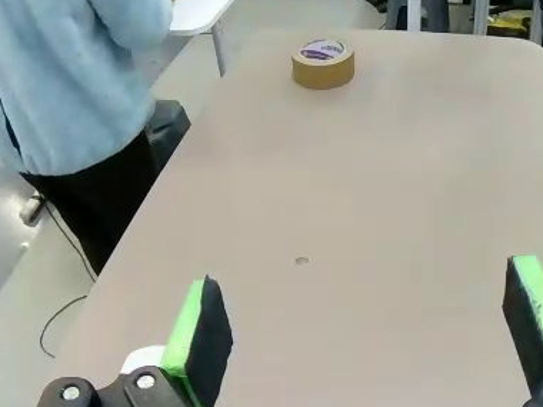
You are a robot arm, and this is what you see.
- Work out how far the tape roll is from the camera's viewpoint.
- 85.2 cm
- How wide is the tape roll from the gripper's point of view?
- 10.4 cm
